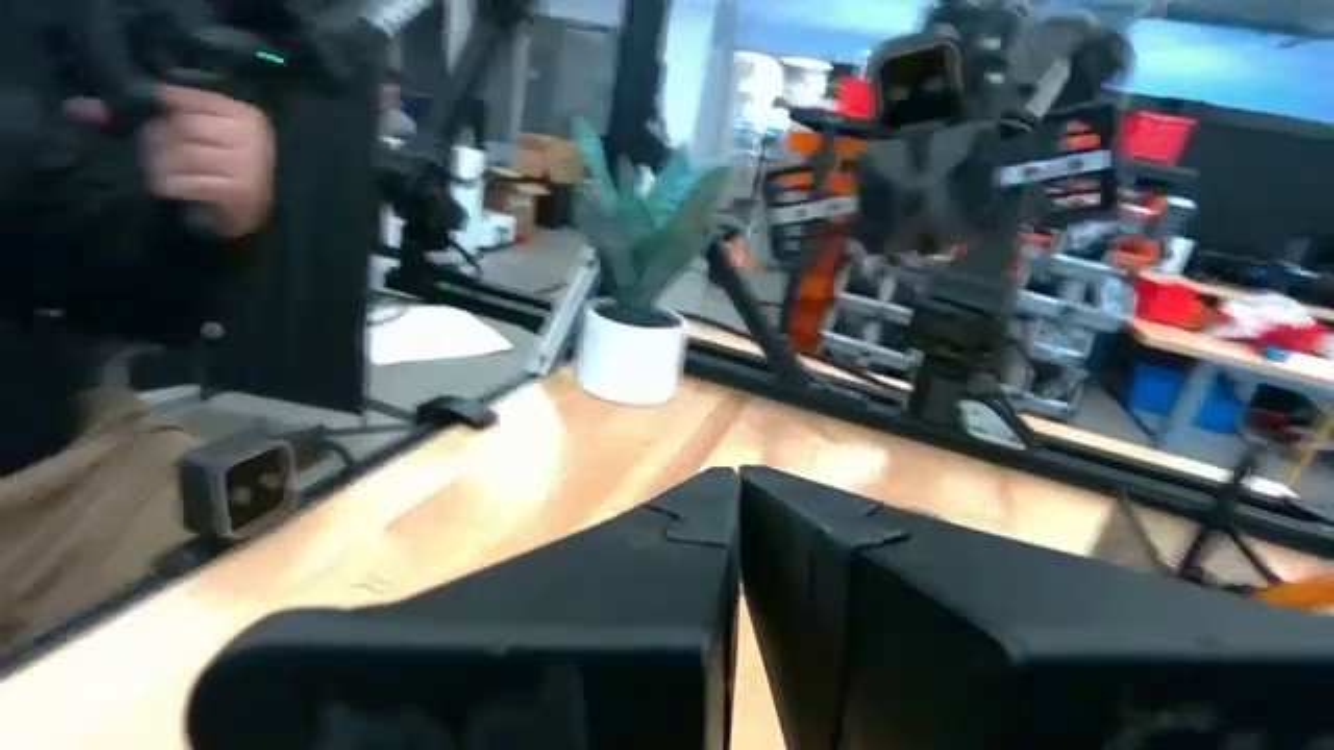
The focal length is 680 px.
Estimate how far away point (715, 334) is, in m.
0.809
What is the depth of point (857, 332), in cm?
219.6
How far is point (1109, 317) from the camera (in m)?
1.863
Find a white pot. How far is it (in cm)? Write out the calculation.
Location: (628, 357)
Opposite edges: (577, 345), (682, 364)
Span in pixels = √((682 − 577)² + (364 − 345)²) = 107 px
Physical span ≈ 9.8 cm
Distance from the camera = focal length × physical span ÷ span in pixels = 680 × 9.8 ÷ 107 = 62.3 cm
